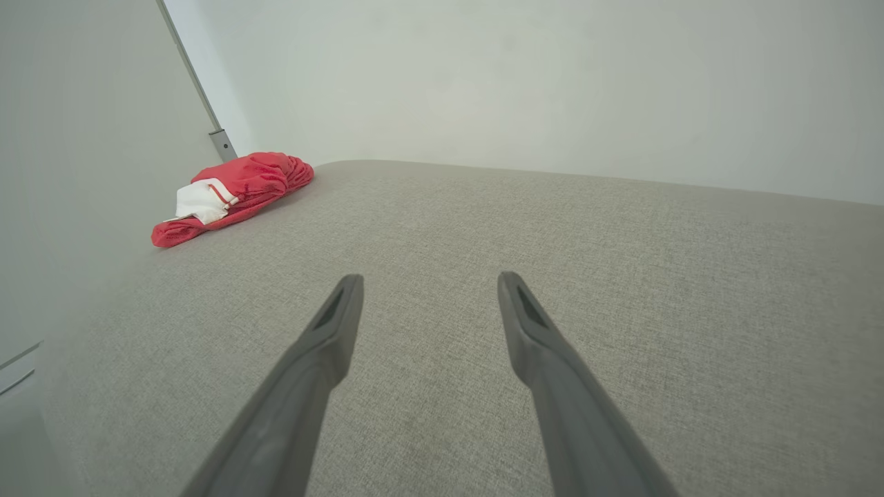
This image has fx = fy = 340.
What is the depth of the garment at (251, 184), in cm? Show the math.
Actual size ≈ 18.5 cm
Edge pixels: (175, 212), (309, 164)
Size in pixels = √((309 − 175)² + (212 − 164)²) = 142 px
Distance from the camera = focal length × actual size / size in pixels = 340 × 18.5 / 142 = 44.3 cm
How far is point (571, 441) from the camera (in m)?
0.063
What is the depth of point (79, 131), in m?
0.748
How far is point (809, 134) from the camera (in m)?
0.376
